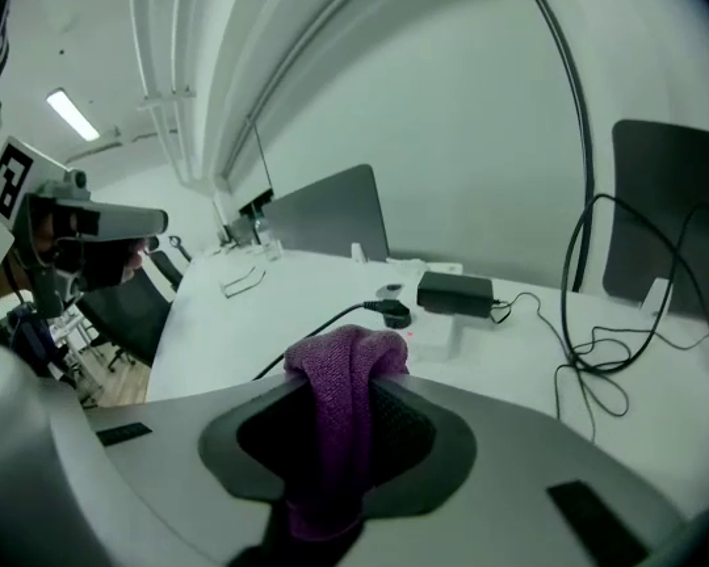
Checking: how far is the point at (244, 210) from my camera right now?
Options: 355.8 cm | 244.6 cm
244.6 cm
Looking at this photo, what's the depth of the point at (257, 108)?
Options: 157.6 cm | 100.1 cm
100.1 cm
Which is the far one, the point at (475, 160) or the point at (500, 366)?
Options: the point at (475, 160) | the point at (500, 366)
the point at (475, 160)
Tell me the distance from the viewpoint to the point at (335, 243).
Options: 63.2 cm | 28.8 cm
63.2 cm
